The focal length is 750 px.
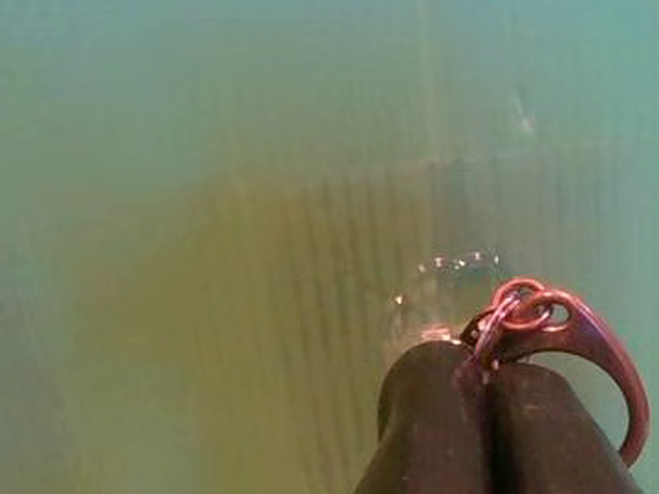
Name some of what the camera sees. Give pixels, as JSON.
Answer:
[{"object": "key ring", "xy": [564, 344]}]

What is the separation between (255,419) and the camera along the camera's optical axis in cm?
11.3

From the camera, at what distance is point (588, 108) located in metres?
0.104

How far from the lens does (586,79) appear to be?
103 millimetres

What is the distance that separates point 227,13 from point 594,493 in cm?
7.5

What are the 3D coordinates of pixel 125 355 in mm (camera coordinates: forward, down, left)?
(111, 16, 29)

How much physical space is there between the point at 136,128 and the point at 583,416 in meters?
0.069

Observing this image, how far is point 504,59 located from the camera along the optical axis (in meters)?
0.102

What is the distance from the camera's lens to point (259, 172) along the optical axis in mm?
105

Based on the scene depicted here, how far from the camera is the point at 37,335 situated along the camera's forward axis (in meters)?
0.110

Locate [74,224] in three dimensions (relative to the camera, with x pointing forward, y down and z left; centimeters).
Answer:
(10.6, -0.3, 3.5)

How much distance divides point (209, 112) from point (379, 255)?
31mm

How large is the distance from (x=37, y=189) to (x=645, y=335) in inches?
3.60

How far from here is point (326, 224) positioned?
10.7 centimetres

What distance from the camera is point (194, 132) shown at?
104 mm
